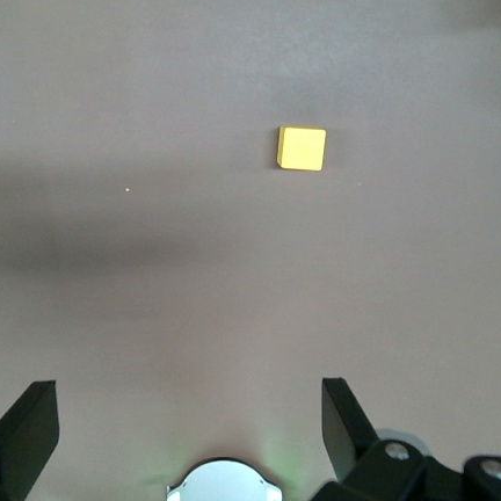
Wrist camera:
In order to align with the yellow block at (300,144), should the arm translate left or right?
right
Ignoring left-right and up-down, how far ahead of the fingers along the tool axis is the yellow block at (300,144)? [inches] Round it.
16
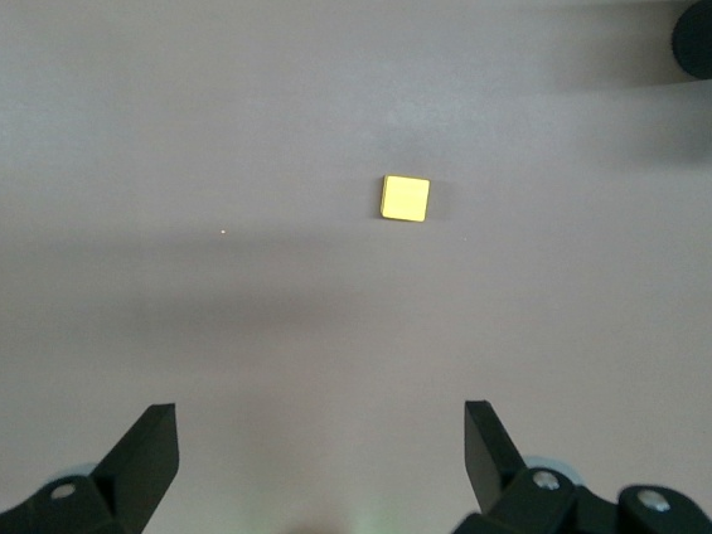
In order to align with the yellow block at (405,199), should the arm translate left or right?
right
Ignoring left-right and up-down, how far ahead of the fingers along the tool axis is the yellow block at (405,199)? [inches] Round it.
17
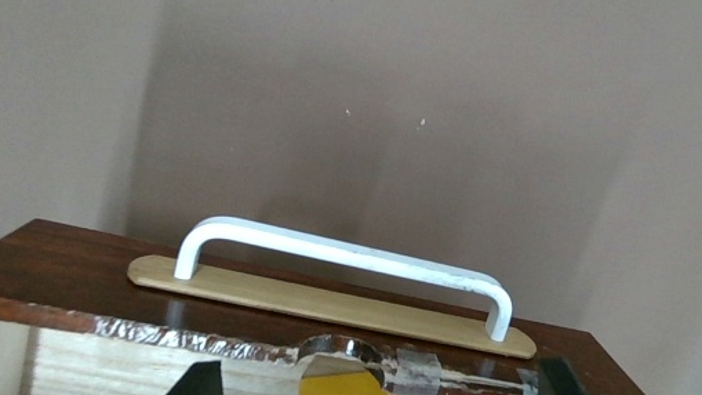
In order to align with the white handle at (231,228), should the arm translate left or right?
left
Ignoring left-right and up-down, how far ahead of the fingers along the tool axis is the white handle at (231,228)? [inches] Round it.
3
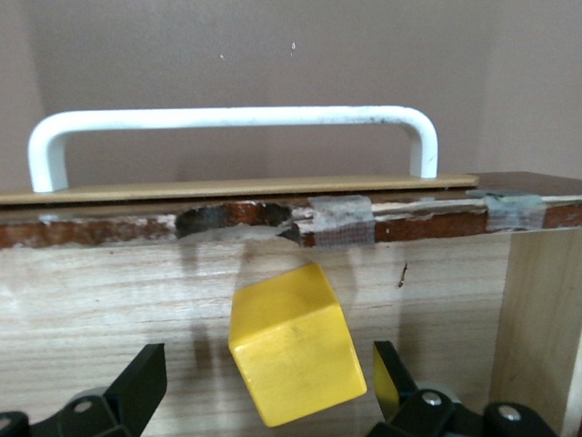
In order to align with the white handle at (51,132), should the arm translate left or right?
left
